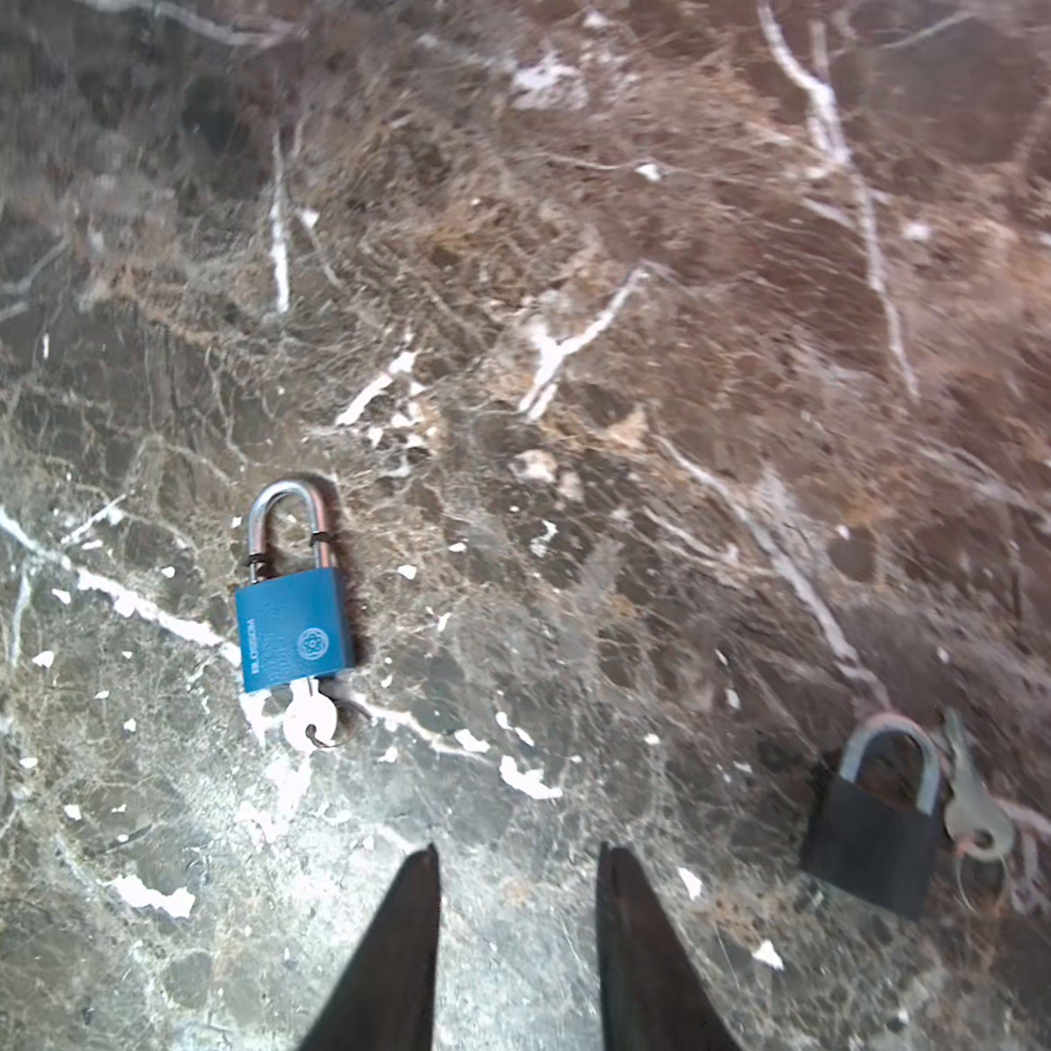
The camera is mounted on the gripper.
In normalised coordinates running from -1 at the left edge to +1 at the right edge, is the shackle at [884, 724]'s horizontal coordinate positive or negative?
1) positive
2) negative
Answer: 1)
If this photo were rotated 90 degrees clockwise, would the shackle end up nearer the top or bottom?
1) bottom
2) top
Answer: 1)
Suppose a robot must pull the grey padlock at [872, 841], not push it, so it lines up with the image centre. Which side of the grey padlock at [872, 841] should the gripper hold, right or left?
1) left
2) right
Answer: 1)
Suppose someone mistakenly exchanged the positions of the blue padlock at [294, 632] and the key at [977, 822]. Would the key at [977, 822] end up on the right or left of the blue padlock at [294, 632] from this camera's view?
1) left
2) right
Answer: 1)
